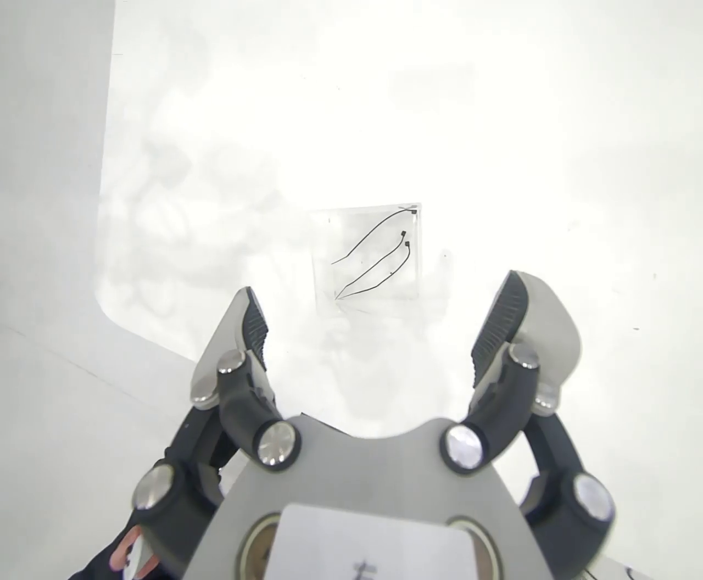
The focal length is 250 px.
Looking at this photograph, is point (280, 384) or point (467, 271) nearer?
point (467, 271)

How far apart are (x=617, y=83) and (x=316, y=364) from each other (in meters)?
0.359

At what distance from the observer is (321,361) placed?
0.884 ft

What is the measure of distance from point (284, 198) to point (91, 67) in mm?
253

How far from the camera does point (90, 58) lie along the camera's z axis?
254mm

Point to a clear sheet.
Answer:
[407,285]

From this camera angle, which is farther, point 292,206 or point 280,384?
point 280,384

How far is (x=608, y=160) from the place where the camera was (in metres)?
0.192

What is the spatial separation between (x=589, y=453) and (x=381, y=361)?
218mm

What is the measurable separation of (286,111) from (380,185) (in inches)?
4.42

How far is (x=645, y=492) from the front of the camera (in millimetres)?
235

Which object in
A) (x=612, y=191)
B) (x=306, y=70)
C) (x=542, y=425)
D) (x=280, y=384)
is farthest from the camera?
(x=280, y=384)

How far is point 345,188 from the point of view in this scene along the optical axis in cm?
23.1

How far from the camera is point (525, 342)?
0.250 ft

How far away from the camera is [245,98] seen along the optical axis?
0.232 m

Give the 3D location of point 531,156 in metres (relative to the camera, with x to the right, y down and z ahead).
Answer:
(0.131, -0.094, 0.201)

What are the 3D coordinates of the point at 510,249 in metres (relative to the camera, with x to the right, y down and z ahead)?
(0.122, -0.019, 0.216)

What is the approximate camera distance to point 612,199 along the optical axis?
7.74 inches
